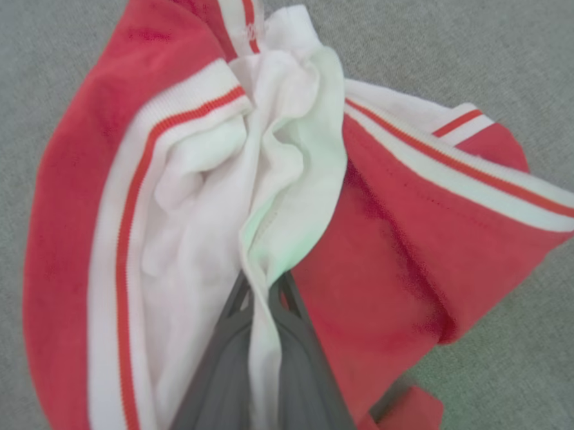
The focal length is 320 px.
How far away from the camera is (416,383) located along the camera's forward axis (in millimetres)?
114

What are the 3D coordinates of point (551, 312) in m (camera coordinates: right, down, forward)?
(0.096, 0.036, 0.118)

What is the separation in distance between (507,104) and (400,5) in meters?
0.072

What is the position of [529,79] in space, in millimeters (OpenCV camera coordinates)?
(107, -60, 150)

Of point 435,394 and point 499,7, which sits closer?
point 435,394

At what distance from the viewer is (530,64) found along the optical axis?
0.153 metres

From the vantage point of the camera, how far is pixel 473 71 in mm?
153

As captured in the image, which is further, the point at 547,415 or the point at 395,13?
the point at 395,13

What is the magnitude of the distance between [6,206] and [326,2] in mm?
195

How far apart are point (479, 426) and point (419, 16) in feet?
0.589

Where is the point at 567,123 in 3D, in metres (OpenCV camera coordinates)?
(0.118, -0.039, 0.142)

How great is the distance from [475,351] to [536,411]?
27 mm

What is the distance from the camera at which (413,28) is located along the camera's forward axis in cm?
16.3

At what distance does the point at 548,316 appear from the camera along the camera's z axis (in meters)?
0.118

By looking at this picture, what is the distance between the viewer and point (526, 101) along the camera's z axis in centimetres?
14.7

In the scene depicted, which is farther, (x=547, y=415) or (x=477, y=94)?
(x=477, y=94)

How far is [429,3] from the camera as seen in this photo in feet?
0.550

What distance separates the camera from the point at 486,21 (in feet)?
0.532

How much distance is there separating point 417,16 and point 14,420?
11.02 inches

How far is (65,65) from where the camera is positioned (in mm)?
168

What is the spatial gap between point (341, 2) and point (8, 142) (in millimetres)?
188
